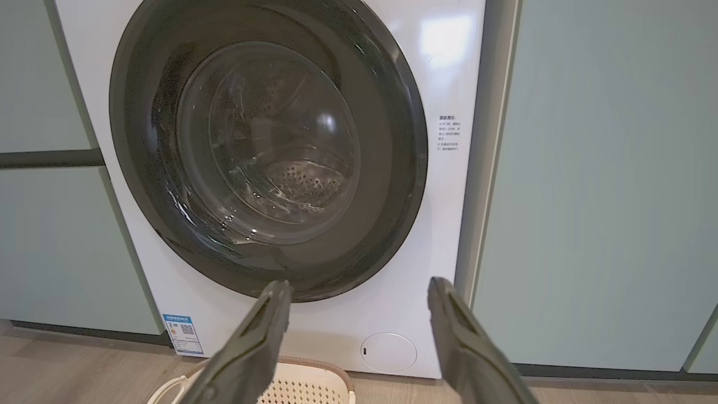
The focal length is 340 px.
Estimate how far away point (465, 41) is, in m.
0.413
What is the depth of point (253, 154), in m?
0.547
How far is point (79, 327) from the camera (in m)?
0.789
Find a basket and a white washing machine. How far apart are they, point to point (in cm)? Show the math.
Basket: pixel (309, 398), depth: about 59.4 cm
White washing machine: pixel (281, 94), depth: about 48.6 cm
Gap across the image: about 49.2 cm
Depth gap = 59.4 - 48.6 = 10.8 cm
Distance = sqrt(gap across the image^2 + depth gap^2) = sqrt(49.2^2 + 10.8^2) = 50.4 cm
